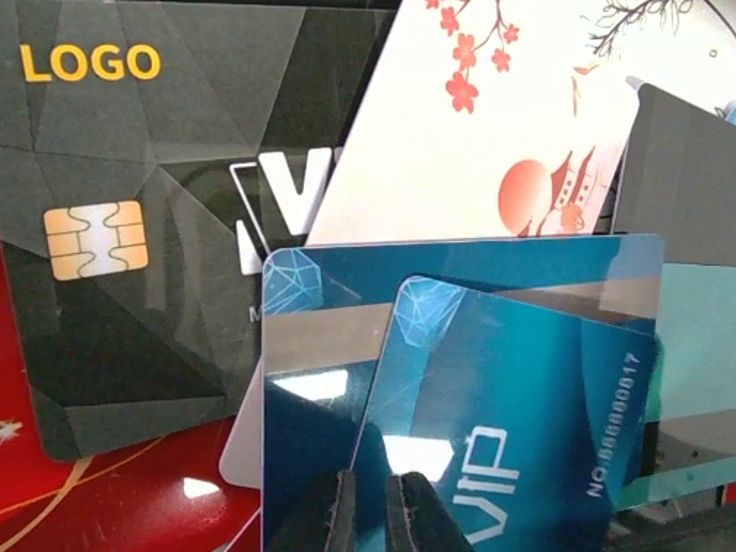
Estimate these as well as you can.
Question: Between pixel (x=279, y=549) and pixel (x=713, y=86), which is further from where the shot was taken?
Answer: pixel (x=713, y=86)

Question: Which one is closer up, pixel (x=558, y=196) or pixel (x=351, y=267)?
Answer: pixel (x=351, y=267)

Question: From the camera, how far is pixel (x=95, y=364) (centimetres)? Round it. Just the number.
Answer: 8

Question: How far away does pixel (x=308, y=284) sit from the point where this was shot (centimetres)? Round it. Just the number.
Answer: 9

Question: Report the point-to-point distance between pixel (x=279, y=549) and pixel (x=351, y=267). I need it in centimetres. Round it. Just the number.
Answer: 4

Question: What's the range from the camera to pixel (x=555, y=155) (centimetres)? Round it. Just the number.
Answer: 11

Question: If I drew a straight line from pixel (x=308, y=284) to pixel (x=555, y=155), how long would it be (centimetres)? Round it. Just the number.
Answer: 5

